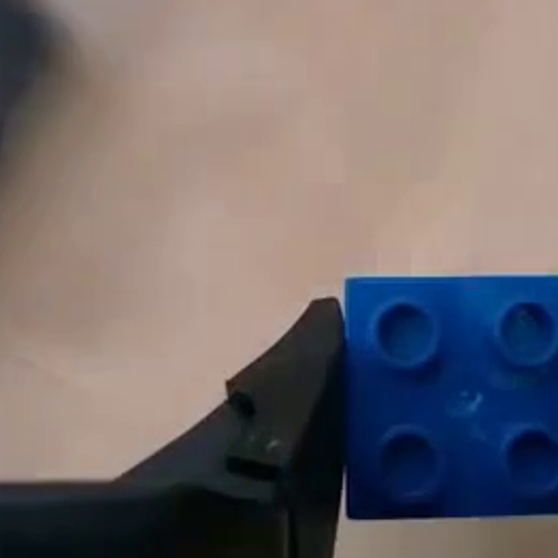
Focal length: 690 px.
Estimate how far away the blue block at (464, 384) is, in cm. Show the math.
Actual span ≈ 3.0 cm
Opposite edges: (464, 277), (464, 516)
Span in pixels = 516 - 277 = 239 px
Distance = focal length * actual span / span in pixels = 690 * 3.0 / 239 = 8.7 cm
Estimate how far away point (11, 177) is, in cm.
20.1
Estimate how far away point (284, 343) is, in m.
0.093
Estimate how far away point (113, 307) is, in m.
0.182
